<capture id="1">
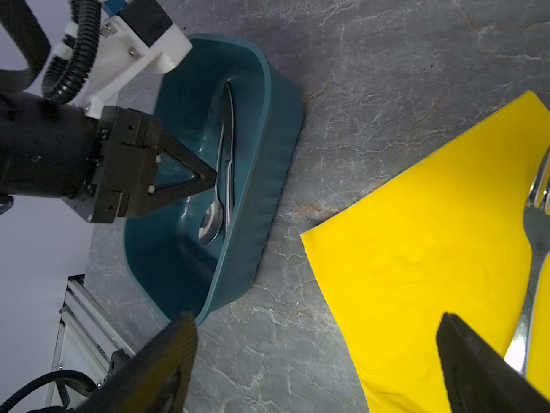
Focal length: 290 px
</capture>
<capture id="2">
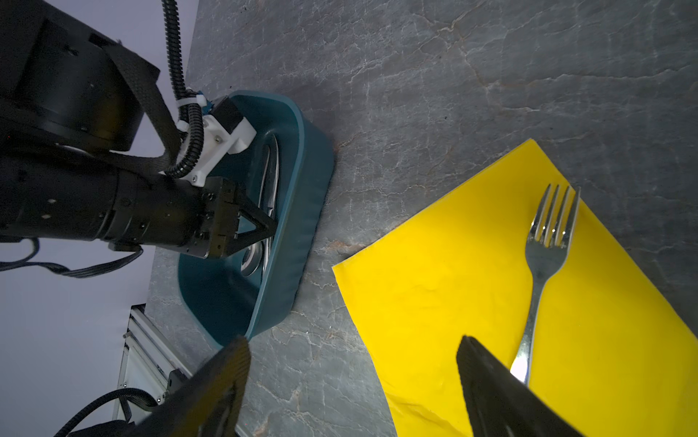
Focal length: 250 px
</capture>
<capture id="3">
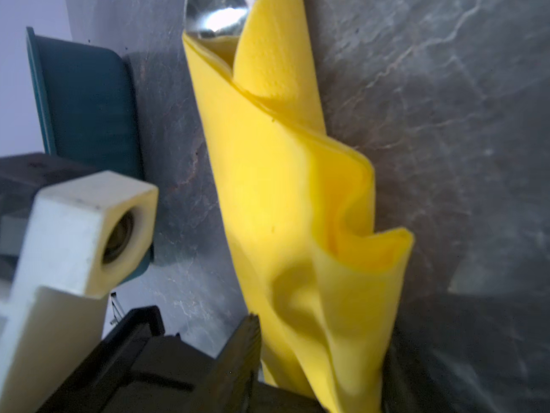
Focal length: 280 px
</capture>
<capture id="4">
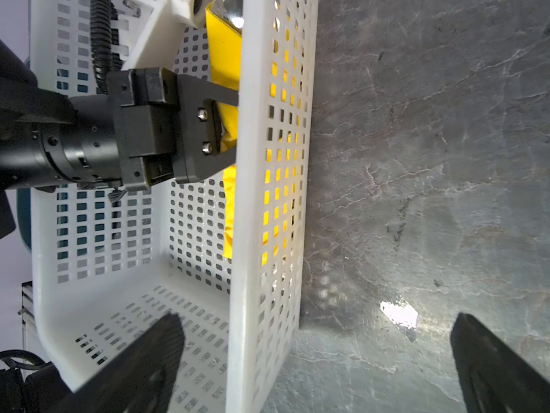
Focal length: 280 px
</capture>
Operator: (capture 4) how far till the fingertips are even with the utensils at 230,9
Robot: about 165 mm
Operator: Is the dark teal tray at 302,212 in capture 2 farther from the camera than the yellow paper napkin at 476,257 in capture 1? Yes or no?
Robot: yes
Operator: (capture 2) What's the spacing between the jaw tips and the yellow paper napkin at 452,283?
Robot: about 131 mm
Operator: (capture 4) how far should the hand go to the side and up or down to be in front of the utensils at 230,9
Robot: 58 mm to the left / 90 mm up
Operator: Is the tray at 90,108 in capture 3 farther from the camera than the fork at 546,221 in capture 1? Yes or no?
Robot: yes
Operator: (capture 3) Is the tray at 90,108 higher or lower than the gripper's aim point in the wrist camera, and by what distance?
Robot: 21 mm up
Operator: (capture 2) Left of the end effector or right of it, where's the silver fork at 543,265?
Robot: right
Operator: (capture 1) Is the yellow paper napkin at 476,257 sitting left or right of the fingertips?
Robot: right
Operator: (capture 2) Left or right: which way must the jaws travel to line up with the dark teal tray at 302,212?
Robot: left
